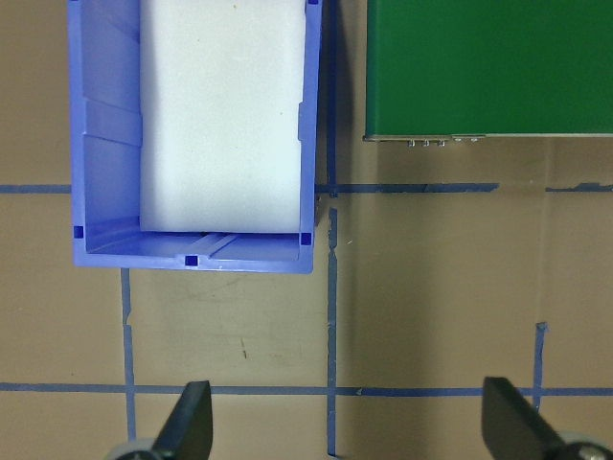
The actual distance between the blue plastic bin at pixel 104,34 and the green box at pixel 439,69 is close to 30 cm.
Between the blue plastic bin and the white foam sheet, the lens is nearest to the blue plastic bin.
